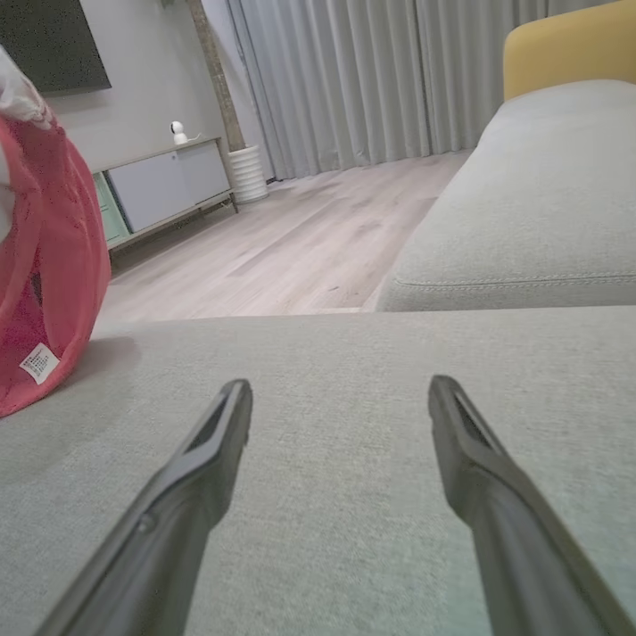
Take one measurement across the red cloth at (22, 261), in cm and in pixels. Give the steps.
Real span ~ 22.3 cm
Opposite edges: (0, 417), (42, 122)
Span in pixels = sqrt((42 - 0)**2 + (417 - 122)**2) = 298 px
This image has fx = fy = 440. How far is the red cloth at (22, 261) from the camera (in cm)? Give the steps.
Depth = focal length * real span / span in pixels = 440 * 22.3 / 298 = 32.9 cm
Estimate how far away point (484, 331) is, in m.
0.292
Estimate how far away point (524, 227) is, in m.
0.507
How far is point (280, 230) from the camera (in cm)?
230.6
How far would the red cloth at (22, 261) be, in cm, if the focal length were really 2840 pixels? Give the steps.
Depth = focal length * real span / span in pixels = 2840 * 22.3 / 298 = 212.5 cm
